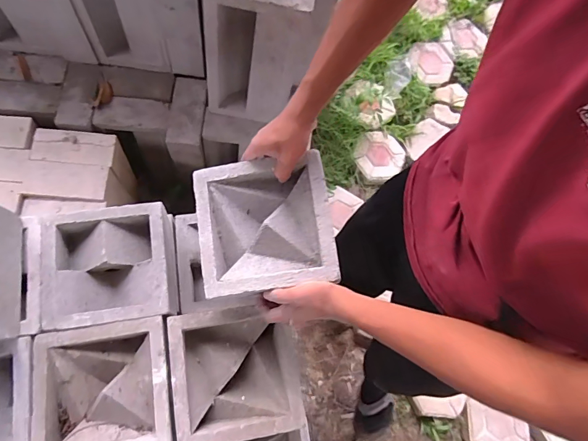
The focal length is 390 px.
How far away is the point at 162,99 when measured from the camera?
106.5cm

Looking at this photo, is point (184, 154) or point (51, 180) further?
point (184, 154)

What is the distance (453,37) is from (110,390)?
179.5cm

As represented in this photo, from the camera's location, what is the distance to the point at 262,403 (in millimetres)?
643

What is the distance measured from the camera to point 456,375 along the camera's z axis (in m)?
0.404

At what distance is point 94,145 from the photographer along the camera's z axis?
994mm

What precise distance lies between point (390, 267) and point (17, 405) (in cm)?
69.0

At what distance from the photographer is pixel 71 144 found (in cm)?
98.2

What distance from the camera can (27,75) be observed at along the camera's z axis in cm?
102.5

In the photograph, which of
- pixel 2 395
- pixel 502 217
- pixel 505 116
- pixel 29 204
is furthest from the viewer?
pixel 29 204

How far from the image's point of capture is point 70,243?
2.292 ft

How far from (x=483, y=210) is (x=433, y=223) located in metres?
0.155

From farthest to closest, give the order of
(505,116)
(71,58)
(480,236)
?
(71,58) → (480,236) → (505,116)

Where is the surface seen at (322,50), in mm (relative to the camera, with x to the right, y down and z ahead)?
(34, -208, 487)

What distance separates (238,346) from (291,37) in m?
0.604

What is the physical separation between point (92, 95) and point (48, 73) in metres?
0.147

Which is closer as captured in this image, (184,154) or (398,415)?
(184,154)

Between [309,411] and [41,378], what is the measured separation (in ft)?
2.950

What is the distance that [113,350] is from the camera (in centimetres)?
63.5

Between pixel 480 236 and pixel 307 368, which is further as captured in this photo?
pixel 307 368

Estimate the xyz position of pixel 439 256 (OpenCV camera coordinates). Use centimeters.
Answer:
(17.6, 4.3, 49.3)

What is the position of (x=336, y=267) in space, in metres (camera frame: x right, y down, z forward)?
(0.060, 0.066, 0.567)

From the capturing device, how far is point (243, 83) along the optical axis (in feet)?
3.344
